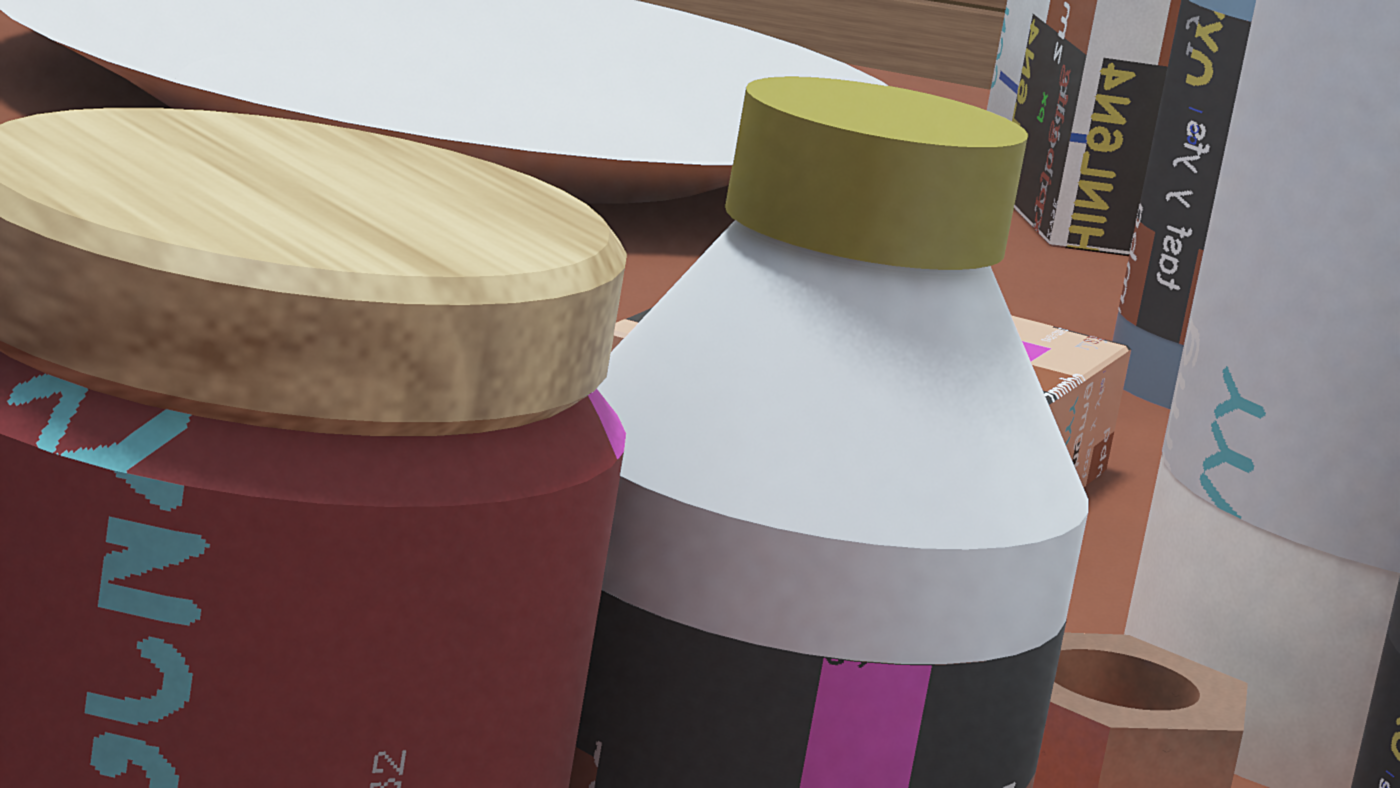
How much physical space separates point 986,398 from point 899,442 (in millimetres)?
12

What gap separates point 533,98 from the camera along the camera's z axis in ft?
3.180

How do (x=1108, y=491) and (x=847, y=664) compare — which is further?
(x=1108, y=491)

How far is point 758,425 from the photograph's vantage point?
0.349m

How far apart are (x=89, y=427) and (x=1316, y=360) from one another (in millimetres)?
272

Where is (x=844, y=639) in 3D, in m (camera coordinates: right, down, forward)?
(0.015, 0.025, 0.347)

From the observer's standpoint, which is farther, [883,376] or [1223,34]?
[1223,34]

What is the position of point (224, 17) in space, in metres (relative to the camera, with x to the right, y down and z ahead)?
(-0.135, -0.107, 0.980)

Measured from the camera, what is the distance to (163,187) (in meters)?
0.323

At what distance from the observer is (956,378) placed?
1.159 feet

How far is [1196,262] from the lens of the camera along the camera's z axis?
2.491ft

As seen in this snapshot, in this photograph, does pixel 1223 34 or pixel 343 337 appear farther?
pixel 1223 34

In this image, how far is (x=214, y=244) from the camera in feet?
1.002

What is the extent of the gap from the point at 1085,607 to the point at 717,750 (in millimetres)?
278

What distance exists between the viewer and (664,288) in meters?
0.798

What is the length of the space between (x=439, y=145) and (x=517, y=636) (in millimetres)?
499

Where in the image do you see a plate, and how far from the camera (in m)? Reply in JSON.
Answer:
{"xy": [460, 77], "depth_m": 0.981}

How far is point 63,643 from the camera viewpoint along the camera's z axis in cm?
30.9
